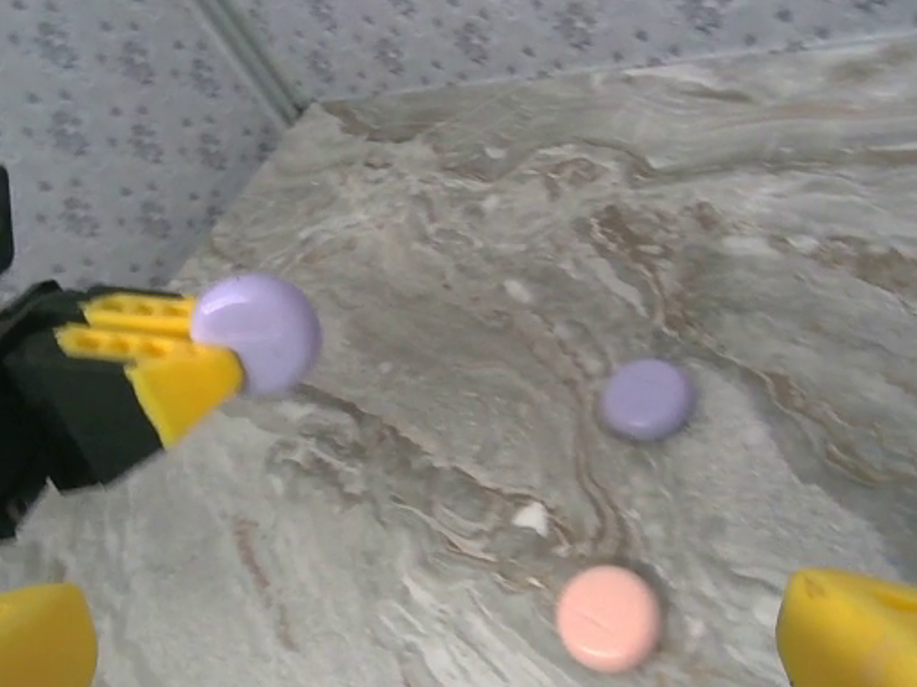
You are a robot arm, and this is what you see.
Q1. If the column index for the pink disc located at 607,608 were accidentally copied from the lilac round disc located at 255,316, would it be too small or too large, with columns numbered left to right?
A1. Too small.

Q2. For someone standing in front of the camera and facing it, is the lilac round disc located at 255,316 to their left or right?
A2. Right.

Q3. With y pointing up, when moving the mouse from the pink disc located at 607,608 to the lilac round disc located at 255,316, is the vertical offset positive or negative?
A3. Positive.

